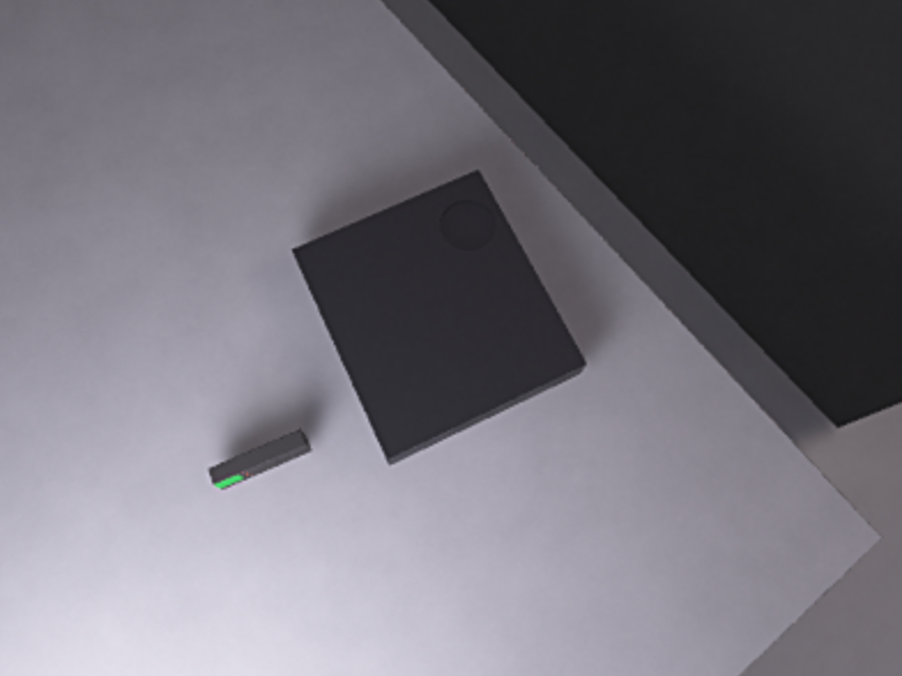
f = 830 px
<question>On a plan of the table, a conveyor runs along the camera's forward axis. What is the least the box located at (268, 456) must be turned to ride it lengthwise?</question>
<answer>63 degrees</answer>
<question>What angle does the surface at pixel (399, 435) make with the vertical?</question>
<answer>89 degrees</answer>
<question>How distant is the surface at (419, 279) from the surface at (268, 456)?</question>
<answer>19.6 centimeters</answer>
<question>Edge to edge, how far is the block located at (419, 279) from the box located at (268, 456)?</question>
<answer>5.3 centimeters</answer>
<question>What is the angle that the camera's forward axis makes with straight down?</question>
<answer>17 degrees</answer>
